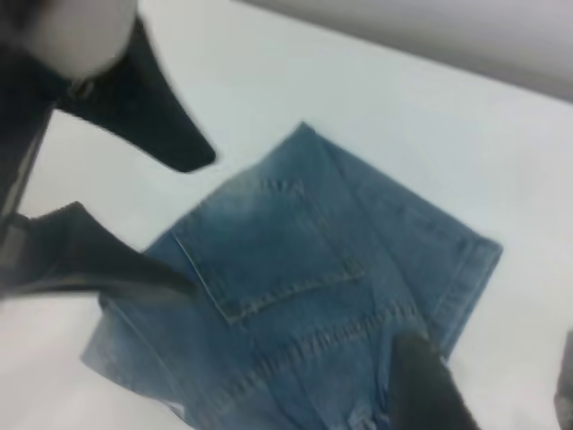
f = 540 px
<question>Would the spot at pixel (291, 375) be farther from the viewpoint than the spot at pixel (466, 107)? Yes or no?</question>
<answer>No.</answer>
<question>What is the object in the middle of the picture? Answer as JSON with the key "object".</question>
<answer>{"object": "denim garment"}</answer>
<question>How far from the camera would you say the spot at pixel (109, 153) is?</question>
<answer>56.8 centimeters.</answer>
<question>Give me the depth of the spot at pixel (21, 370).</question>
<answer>48.4 centimeters.</answer>
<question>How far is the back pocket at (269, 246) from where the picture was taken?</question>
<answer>47.6 centimeters.</answer>
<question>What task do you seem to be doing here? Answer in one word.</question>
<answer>Folding</answer>
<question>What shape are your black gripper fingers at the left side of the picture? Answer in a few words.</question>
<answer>Long and tapered</answer>
